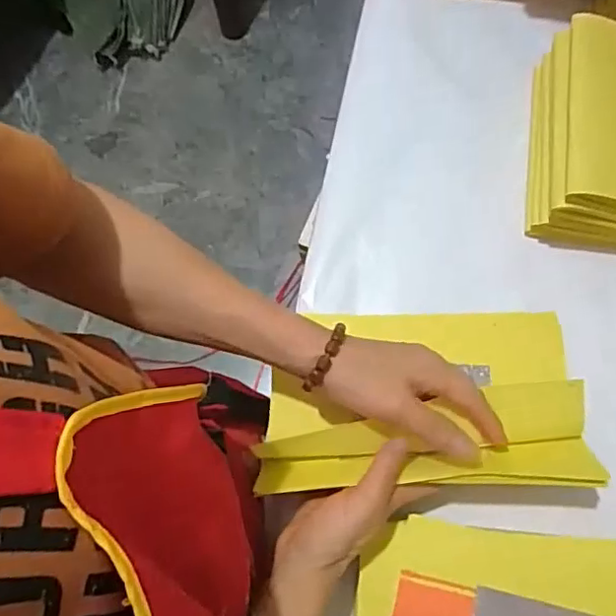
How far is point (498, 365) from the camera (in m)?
0.375
